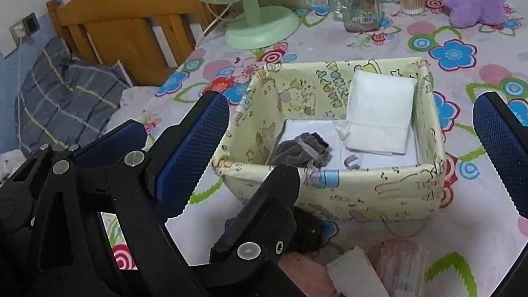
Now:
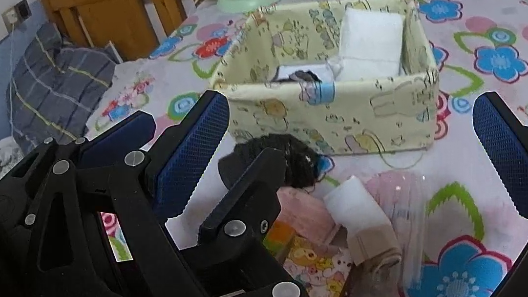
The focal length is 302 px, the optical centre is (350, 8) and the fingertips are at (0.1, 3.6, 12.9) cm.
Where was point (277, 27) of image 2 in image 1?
[283, 84]
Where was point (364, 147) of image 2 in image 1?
[368, 218]
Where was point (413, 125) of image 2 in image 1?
[418, 203]
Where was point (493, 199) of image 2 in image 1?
[490, 269]
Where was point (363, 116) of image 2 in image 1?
[367, 198]
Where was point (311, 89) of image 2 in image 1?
[316, 177]
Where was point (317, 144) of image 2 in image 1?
[322, 213]
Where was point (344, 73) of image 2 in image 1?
[351, 138]
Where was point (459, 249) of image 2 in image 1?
out of view
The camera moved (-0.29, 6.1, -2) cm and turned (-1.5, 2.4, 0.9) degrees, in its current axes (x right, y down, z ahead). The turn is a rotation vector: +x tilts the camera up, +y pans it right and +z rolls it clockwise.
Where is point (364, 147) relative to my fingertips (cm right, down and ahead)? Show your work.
In image 1: (368, 218)
Lens distortion: too large to triangulate
Depth by eye ≈ 25.8 cm
Right of the camera ≈ 1.3 cm
Down from the camera ≈ 12.9 cm
Offset = (right, down, depth) - fingertips = (1.3, 12.9, 25.8) - (0.1, 3.6, 12.9) = (1.2, 9.3, 12.9) cm
Would closing now pinch that exact spot? no
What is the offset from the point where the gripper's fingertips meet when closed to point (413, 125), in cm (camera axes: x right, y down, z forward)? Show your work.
In image 1: (418, 203)
Lens distortion: too large to triangulate
Depth by eye ≈ 24.3 cm
Right of the camera ≈ 5.5 cm
Down from the camera ≈ 10.1 cm
Offset = (right, down, depth) - fingertips = (5.5, 10.1, 24.3) - (0.1, 3.6, 12.9) = (5.4, 6.5, 11.4) cm
Would closing now pinch that exact spot? no
